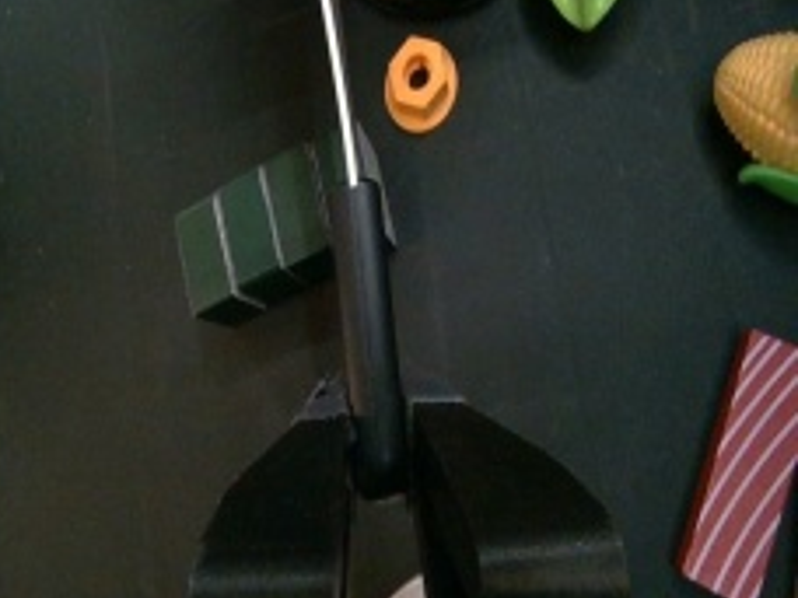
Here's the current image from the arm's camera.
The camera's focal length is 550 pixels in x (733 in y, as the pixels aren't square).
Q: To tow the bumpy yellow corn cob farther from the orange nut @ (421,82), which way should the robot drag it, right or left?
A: Right.
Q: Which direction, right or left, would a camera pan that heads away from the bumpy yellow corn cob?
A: Left.
